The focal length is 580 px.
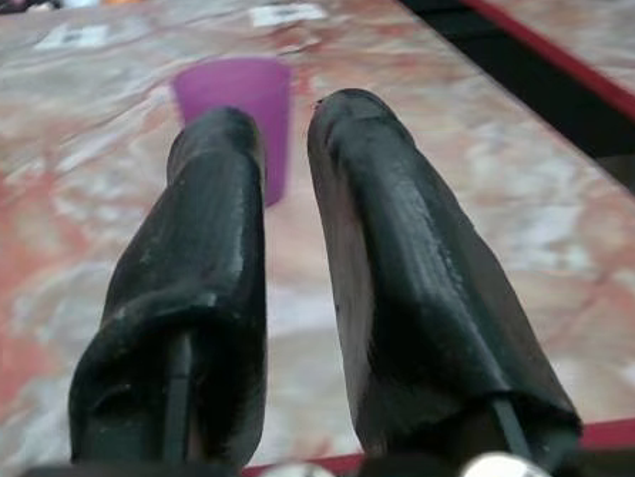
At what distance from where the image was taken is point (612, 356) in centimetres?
26.7

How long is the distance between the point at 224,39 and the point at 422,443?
0.699 metres

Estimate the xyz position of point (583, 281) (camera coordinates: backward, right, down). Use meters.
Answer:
(-0.309, 0.137, 0.021)

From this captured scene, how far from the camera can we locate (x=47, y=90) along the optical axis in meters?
0.585

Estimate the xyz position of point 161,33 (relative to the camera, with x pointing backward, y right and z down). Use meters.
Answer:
(-0.746, -0.214, -0.280)

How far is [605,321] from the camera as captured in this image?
0.286 m

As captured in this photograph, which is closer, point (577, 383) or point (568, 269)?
point (577, 383)

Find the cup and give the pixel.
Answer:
(234, 90)

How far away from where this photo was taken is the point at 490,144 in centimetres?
43.4

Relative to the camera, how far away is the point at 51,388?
259mm

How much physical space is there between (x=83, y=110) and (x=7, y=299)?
0.280m

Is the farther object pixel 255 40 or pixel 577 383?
pixel 255 40

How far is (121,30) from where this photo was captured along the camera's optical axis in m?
0.775

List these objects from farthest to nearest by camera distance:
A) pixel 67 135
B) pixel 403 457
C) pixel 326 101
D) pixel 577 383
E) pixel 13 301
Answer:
pixel 67 135
pixel 13 301
pixel 577 383
pixel 326 101
pixel 403 457

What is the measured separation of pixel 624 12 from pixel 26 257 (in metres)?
0.682

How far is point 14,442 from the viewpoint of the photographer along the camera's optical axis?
0.776 feet

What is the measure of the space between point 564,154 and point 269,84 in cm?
22.3

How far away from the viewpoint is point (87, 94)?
56.9 cm
